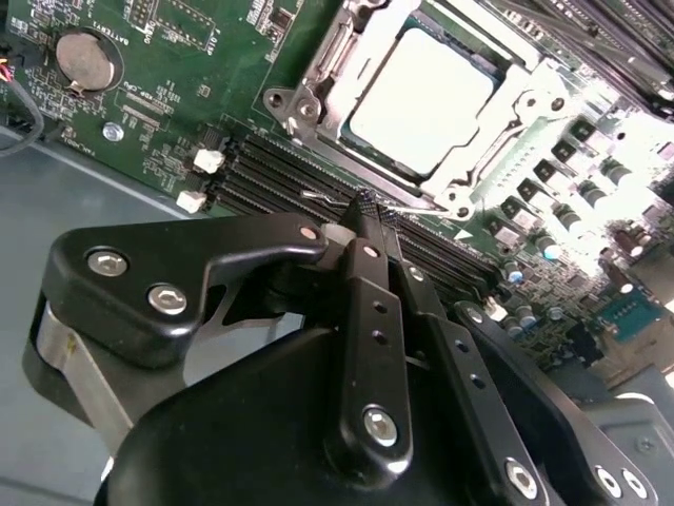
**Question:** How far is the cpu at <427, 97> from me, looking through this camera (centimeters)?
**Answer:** 15.3

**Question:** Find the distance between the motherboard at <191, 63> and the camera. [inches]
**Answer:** 6.1

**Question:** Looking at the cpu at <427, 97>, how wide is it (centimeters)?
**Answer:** 4.3

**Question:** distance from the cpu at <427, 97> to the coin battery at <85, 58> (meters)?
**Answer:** 0.125

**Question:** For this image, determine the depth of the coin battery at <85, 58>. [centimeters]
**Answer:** 15.0

